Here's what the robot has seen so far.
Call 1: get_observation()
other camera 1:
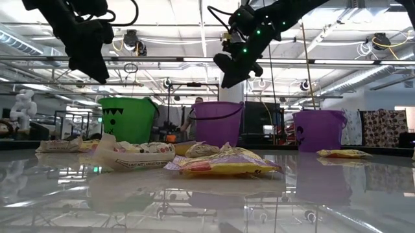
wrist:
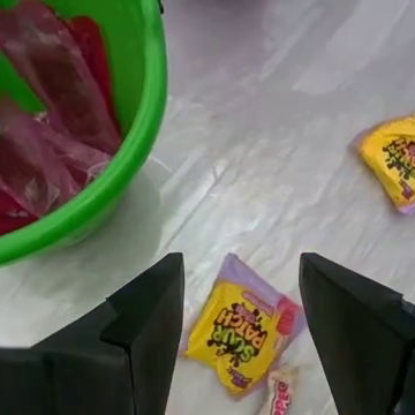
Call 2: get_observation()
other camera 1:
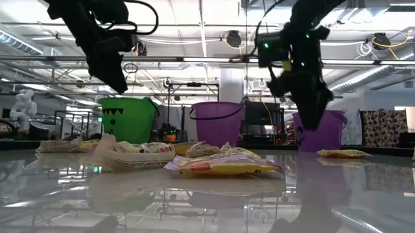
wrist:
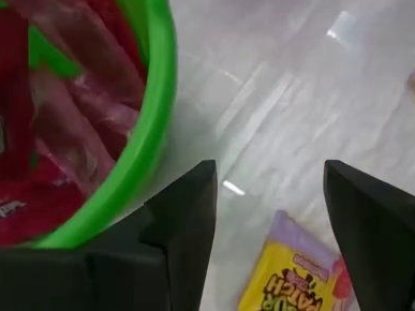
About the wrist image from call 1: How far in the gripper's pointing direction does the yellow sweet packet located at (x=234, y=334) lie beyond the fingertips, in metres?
About 0.10 metres.
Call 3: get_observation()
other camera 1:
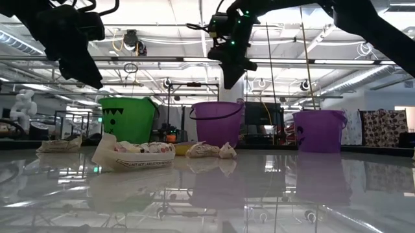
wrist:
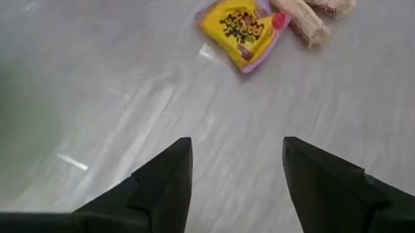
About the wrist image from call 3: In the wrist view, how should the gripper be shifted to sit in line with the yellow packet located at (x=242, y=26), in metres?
Right by 0.02 metres; up by 0.03 metres.
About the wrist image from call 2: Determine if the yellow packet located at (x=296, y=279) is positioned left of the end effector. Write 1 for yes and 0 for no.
0
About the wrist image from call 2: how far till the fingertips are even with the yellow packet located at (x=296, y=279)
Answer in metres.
About 0.07 metres.
